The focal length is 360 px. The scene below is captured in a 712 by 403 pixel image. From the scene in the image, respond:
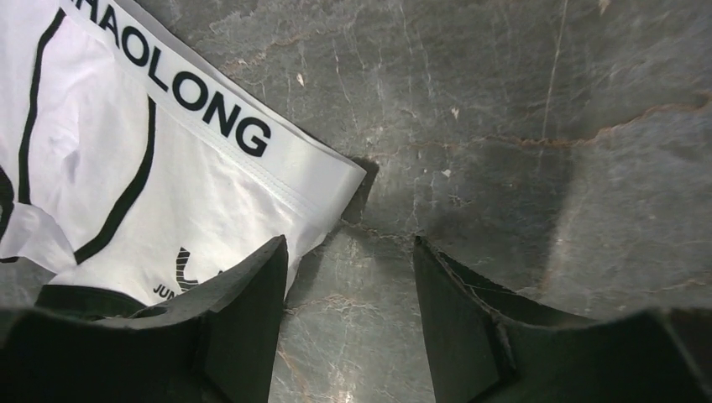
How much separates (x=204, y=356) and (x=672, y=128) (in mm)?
151

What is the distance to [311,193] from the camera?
0.175 m

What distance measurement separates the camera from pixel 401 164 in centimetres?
15.6

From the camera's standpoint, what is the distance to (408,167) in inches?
6.09

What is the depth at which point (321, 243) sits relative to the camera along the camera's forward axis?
178mm

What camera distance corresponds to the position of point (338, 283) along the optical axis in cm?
17.8

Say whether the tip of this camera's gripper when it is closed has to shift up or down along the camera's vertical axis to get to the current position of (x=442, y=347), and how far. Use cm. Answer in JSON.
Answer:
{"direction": "down", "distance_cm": 2.4}

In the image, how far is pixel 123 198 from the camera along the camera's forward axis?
0.229 meters

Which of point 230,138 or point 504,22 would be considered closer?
point 504,22

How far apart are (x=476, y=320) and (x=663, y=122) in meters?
0.102

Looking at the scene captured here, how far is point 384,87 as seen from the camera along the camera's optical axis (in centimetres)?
15.3

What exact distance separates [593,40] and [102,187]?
0.275 metres

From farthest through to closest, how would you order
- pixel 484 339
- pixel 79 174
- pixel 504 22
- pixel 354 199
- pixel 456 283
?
pixel 79 174 > pixel 354 199 > pixel 504 22 > pixel 456 283 > pixel 484 339

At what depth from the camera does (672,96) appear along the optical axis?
0.381 ft

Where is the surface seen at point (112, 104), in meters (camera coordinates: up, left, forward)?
(0.060, 0.148, 0.221)

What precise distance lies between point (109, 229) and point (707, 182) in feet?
0.996

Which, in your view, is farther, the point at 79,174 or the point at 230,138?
the point at 79,174

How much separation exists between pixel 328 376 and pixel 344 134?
125 mm

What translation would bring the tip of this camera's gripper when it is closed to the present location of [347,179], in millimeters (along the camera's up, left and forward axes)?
(27, 2, 16)

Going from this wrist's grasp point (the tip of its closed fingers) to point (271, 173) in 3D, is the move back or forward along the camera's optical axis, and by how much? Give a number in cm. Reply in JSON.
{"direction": "forward", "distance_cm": 3.2}

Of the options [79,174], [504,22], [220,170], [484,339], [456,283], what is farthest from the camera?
[79,174]

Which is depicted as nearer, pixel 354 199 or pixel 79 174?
pixel 354 199

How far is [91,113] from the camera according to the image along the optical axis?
0.230 m

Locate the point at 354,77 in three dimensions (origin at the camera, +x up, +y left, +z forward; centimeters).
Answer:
(5.4, 0.0, 15.8)

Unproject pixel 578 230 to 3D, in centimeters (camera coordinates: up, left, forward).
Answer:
(-1.0, -8.3, 13.3)

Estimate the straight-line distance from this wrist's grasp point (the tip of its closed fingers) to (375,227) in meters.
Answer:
0.020

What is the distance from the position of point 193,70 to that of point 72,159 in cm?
13.2
